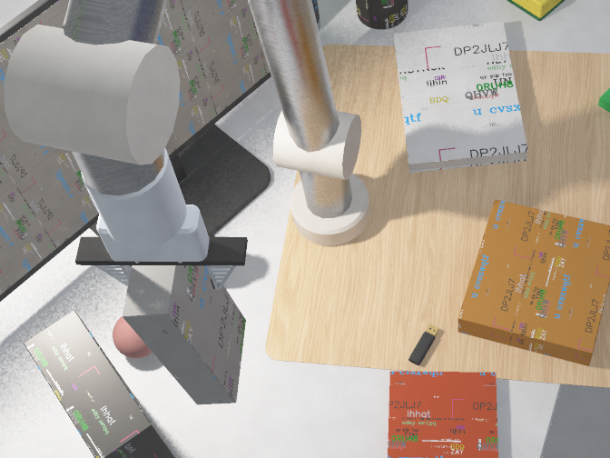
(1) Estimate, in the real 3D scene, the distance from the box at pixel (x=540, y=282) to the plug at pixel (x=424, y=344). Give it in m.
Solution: 0.15m
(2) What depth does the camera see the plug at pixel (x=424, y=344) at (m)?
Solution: 1.20m
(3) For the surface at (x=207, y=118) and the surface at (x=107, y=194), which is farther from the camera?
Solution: The surface at (x=207, y=118)
